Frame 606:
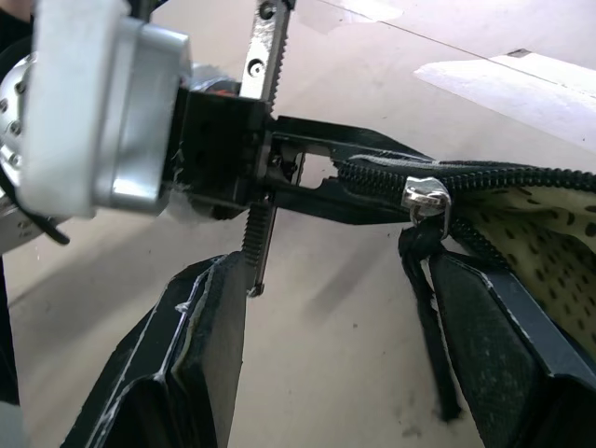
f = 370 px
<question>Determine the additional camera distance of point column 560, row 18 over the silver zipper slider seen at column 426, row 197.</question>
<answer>about 13.2 cm</answer>
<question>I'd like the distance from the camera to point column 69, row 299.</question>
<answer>about 25.9 cm</answer>
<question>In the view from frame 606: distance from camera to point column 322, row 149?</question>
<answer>about 12.6 cm</answer>
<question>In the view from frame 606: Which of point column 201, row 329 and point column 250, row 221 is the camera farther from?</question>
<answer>point column 250, row 221</answer>
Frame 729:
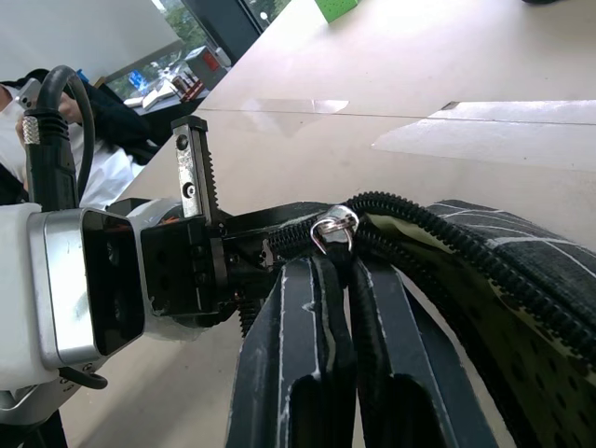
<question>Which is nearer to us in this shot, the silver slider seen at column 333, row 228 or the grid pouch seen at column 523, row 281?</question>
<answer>the grid pouch</answer>
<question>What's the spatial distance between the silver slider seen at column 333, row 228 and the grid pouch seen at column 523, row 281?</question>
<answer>about 4.1 cm</answer>
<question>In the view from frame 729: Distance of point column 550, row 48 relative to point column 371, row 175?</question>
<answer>about 13.8 cm</answer>
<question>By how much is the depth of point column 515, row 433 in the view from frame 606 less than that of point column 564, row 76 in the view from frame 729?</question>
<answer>15.4 cm</answer>
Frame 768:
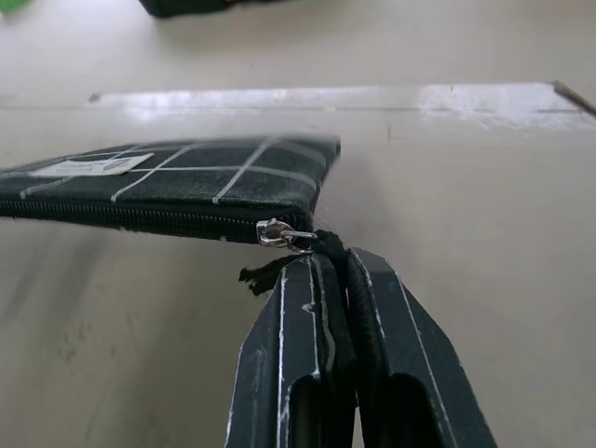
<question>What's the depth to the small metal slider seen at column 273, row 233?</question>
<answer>about 9.1 cm</answer>
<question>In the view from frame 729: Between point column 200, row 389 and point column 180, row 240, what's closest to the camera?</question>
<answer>point column 180, row 240</answer>
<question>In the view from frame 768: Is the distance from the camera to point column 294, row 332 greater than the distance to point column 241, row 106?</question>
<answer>no</answer>
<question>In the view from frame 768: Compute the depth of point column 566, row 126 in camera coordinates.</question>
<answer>about 19.3 cm</answer>
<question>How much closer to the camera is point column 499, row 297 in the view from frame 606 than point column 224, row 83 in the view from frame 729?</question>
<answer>52.1 cm</answer>
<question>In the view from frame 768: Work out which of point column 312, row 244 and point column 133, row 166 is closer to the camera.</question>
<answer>point column 312, row 244</answer>
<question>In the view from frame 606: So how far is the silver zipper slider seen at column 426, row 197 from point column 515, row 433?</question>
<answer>about 5.0 cm</answer>
